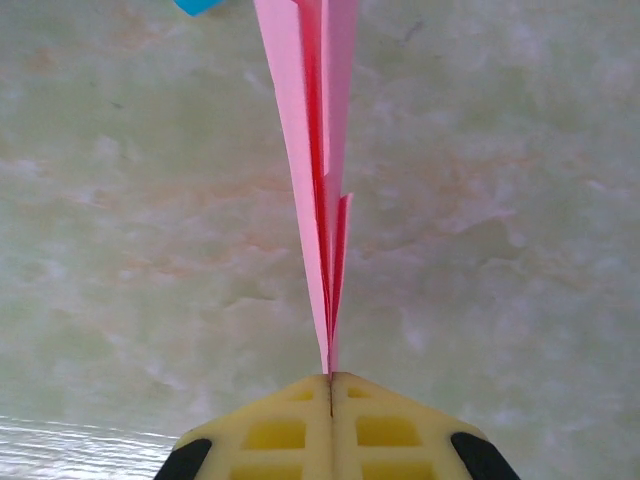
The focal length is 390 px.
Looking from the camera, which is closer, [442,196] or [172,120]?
[172,120]

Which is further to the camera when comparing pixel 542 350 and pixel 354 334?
pixel 542 350

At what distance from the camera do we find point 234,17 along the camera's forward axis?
0.738ft

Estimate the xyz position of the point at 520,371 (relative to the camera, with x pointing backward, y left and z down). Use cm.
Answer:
(-24.3, -12.4, 8.2)

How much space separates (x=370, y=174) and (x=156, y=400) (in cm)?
17.0

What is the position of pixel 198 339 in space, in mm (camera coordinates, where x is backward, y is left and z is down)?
(-204, 65, 52)

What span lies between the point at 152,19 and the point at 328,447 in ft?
0.785

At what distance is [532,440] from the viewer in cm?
24.0

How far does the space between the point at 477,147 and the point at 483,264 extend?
0.076 meters

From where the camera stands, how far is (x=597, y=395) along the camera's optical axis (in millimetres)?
253

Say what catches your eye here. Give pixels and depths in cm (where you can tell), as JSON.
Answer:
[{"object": "green tabletop", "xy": [520, 200], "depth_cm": 25.5}, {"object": "paper plane", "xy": [318, 180]}]

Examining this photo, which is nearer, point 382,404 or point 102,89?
point 382,404

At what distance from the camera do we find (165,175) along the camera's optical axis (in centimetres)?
20.8

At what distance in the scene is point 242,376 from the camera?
0.678ft

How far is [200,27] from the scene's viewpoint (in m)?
0.220

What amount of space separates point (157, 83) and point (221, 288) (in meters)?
0.118

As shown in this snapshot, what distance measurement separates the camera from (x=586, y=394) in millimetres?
251

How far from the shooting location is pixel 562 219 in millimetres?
260
